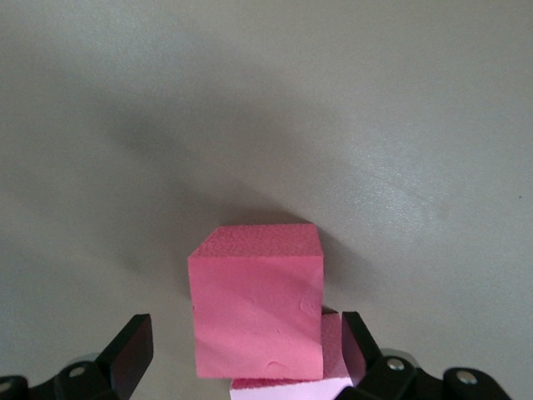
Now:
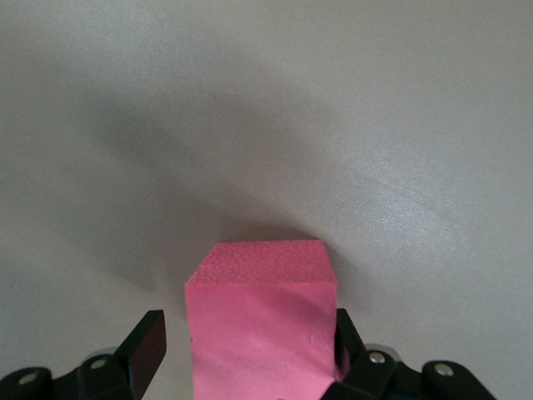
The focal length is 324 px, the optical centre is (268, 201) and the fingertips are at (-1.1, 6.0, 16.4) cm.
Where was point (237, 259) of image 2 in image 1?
[236, 239]
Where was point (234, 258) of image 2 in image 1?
[233, 238]
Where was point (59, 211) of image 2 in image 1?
[60, 202]
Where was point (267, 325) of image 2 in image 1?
[261, 295]
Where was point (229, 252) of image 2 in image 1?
[228, 233]
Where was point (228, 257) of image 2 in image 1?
[227, 237]
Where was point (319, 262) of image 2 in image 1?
[309, 240]
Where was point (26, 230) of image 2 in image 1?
[30, 220]
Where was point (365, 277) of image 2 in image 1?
[351, 256]
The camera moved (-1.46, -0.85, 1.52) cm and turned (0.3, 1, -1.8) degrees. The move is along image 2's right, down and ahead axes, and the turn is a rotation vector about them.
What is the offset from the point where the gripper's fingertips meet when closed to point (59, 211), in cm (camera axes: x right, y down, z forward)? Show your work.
In image 1: (60, 202)
Lens distortion: small
Without the rotation = (60, 202) rotated by (-0.3, -1, 1.8) degrees = (52, 197)
Disparity in y = 197 - 211 = -14 px
Pixels from centre = 197 - 201 = -4 px
Depth = (focal length * move down - pixels from centre * move ahead) / disparity = (324 * (-0.85) - (-4) * 1.52) / (-14) = (-275.4 - (-6.08)) / (-14) = -269.32 / (-14) = 19.2 cm
Right of the camera ≈ -12.6 cm
Down from the camera ≈ 0.6 cm
Offset = (right, down, depth) - fingertips = (-12.6, 0.6, 19.2) - (-1.1, 6.0, 16.4) = (-11.5, -5.4, 2.8) cm
Between the fingers? no
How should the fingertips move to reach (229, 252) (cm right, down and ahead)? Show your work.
In image 1: (228, 233)
Lens distortion: small
Without the rotation = (228, 233) rotated by (-0.3, -1, 1.8) degrees = (221, 233)
Disparity in y = 233 - 252 = -19 px
Pixels from centre = 233 - 201 = 32 px
Depth = (focal length * move down - pixels from centre * move ahead) / disparity = (324 * (-0.85) - 32 * 1.52) / (-19) = (-275.4 - 48.64) / (-19) = -324.04 / (-19) = 17.1 cm
Right of the camera = (x - centre x) * depth / focal length = (229 - 268) * 17.1 / 324 = -2.1 cm
Down from the camera = (y - centre y) * depth / focal length = (252 - 201) * 17.1 / 324 = 2.7 cm
Offset = (right, down, depth) - fingertips = (-2.1, 2.7, 17.1) - (-1.1, 6.0, 16.4) = (-1.0, -3.3, 0.7) cm
Between the fingers? no
